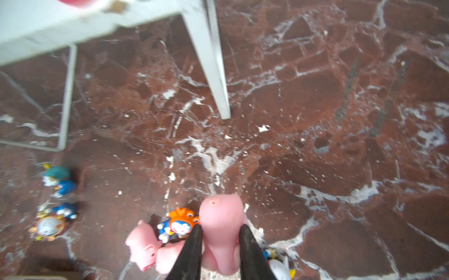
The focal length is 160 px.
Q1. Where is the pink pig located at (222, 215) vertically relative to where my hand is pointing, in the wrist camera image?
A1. 0.4 in up

